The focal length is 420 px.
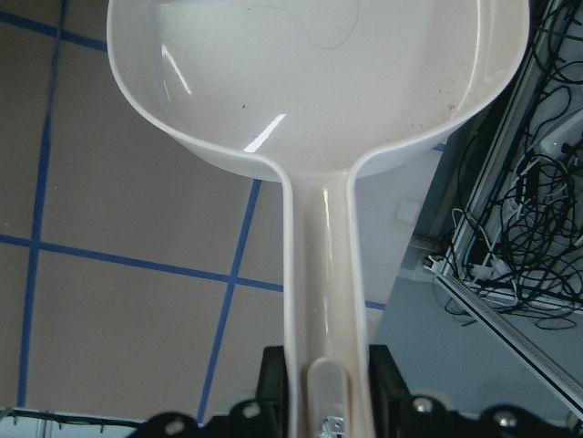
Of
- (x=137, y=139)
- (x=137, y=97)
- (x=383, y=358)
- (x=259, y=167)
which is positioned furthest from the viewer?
(x=137, y=139)

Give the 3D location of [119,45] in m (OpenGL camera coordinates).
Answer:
(-0.088, 0.089, -0.215)

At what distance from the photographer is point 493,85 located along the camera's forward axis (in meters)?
0.209

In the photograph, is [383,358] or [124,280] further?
[124,280]

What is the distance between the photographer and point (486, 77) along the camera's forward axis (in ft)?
0.732

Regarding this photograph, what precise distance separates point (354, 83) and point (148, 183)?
1.056ft

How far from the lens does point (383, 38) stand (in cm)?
24.9

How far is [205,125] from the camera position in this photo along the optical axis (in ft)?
0.795

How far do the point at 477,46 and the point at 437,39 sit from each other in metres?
0.023

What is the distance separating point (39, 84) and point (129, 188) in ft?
0.460

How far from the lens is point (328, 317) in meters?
0.155

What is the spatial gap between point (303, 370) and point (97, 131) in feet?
1.379

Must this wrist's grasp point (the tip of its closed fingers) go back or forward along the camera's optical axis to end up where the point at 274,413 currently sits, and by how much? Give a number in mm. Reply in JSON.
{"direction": "back", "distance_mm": 44}

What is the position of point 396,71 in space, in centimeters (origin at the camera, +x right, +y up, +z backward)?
(6.1, 8.7, -24.7)

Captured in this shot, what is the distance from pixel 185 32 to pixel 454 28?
155mm

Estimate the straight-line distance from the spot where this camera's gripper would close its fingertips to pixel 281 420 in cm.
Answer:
4.6

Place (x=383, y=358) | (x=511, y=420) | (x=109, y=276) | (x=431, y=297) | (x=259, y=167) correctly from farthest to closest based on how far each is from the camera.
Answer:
(x=431, y=297) → (x=109, y=276) → (x=259, y=167) → (x=383, y=358) → (x=511, y=420)

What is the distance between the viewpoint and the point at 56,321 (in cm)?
53.2

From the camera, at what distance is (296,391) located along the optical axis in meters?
0.134

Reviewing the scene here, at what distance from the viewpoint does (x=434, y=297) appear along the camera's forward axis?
4.003 ft

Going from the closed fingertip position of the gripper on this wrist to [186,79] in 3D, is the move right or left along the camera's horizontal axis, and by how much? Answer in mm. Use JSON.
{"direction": "left", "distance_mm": 74}

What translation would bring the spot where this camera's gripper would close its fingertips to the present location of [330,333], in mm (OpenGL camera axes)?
(1, 17, 7)

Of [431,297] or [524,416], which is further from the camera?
[431,297]

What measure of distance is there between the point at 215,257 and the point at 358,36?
0.352 metres

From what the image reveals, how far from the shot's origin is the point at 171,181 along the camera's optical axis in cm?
49.7

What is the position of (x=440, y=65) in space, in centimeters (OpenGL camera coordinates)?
(8.4, 8.9, -24.1)

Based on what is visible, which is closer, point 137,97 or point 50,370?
point 137,97
